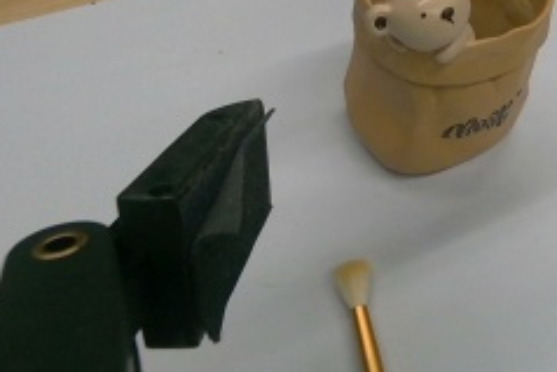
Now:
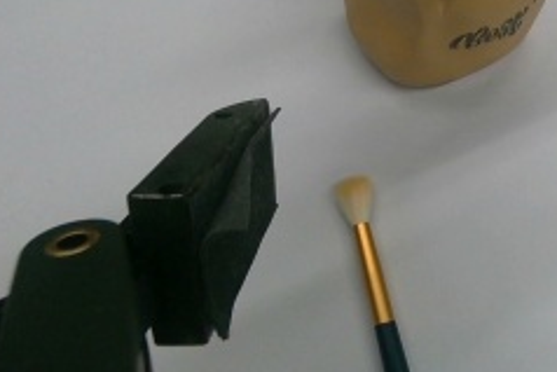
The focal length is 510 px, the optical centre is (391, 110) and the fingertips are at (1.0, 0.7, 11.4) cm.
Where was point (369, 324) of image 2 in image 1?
out of view
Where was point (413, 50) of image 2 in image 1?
[408, 140]
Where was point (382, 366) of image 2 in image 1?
out of view
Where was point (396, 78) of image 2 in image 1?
[393, 166]
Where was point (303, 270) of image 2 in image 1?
[300, 354]
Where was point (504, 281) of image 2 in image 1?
[501, 365]
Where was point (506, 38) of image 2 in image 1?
[494, 129]
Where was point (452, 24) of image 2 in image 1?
[444, 116]
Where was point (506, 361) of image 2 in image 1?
out of view
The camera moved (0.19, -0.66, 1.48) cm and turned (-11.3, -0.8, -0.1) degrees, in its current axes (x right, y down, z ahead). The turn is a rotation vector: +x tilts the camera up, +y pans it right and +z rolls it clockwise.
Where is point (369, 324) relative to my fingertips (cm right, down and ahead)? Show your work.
Match in image 1: out of view, so can't triangulate
Depth ≈ 17.4 cm
Right of the camera = (x − centre x) × depth / focal length = (369 − 391) × 17.4 / 510 = -0.8 cm
Down from the camera = (y − centre y) × depth / focal length = (324 − 110) × 17.4 / 510 = 7.3 cm
Offset = (right, down, depth) − fingertips = (-0.8, 7.3, 17.4) − (1.0, 0.7, 11.4) = (-1.8, 6.6, 6.0) cm
If I closed now, would that point be between the fingertips? no
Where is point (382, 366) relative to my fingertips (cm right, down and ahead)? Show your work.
Match in image 1: out of view, so can't triangulate
Depth ≈ 16.8 cm
Right of the camera = (x − centre x) × depth / focal length = (382 − 391) × 16.8 / 510 = -0.3 cm
Down from the camera = (y − centre y) × depth / focal length = (366 − 110) × 16.8 / 510 = 8.4 cm
Offset = (right, down, depth) − fingertips = (-0.3, 8.4, 16.8) − (1.0, 0.7, 11.4) = (-1.3, 7.7, 5.4) cm
If I closed now, would that point be between the fingertips? no
